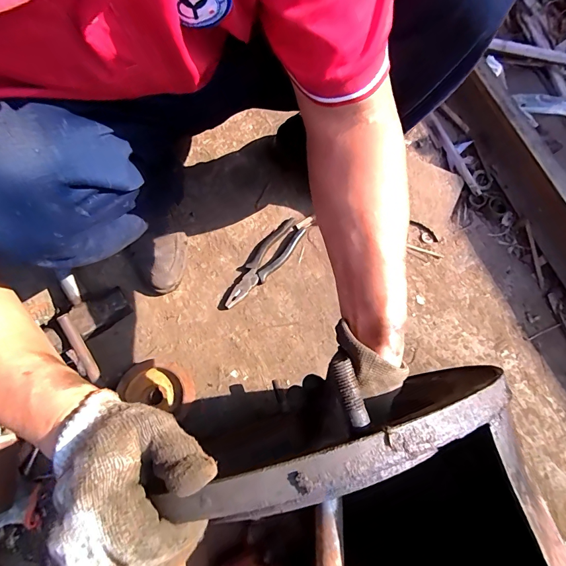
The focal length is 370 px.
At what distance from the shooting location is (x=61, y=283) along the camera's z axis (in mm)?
618

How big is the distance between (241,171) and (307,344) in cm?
35.2

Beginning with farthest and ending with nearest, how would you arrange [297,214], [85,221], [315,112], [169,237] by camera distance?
1. [297,214]
2. [169,237]
3. [315,112]
4. [85,221]

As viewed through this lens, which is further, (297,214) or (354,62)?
(297,214)

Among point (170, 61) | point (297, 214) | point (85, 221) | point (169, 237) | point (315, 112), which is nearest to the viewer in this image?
point (170, 61)

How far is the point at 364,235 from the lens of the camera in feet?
1.108

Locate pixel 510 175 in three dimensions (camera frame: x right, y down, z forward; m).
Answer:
(0.435, -0.205, 0.704)

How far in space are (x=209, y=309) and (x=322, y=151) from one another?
0.389m

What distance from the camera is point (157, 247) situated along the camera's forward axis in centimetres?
63.3

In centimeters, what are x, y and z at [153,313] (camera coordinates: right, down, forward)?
(-23.0, 5.5, 65.6)

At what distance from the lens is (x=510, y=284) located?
0.687 meters

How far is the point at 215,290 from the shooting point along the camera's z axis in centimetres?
67.2

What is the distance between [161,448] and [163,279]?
0.439 metres

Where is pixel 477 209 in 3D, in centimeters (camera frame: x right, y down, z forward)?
(37.9, -14.3, 71.9)

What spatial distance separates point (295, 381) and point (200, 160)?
1.505 ft

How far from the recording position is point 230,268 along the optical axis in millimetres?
682

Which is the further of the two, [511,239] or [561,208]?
[511,239]

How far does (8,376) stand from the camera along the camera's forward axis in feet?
0.952

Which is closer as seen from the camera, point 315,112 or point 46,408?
point 46,408

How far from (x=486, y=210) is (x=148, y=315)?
666mm

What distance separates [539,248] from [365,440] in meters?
0.659

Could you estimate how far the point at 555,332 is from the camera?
657 mm

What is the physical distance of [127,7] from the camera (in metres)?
0.217
